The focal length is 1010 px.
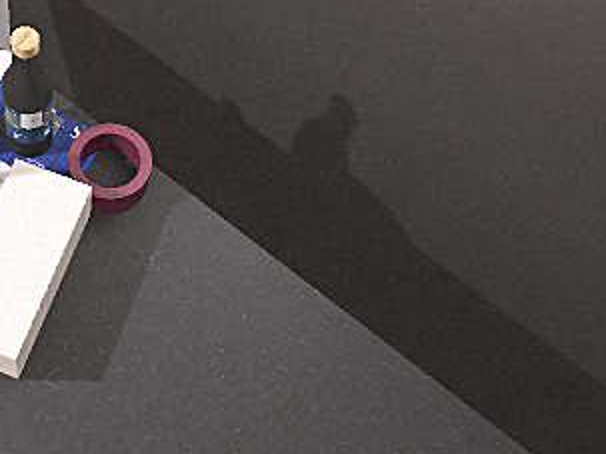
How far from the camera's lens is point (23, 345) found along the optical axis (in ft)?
3.524

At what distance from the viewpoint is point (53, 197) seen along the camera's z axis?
1.143m

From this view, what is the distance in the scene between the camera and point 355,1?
1.315 metres

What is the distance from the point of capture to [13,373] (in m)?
1.119
